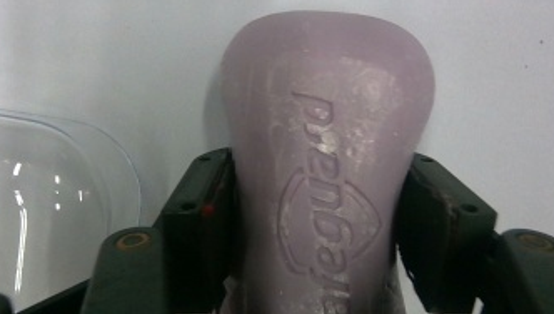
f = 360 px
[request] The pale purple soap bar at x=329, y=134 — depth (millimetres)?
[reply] about 74 mm
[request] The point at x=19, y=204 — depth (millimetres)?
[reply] about 109 mm
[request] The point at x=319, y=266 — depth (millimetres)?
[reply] about 75 mm
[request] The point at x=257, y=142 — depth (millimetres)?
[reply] about 78 mm
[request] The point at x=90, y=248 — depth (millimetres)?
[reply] about 110 mm
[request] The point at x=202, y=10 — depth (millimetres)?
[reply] about 105 mm
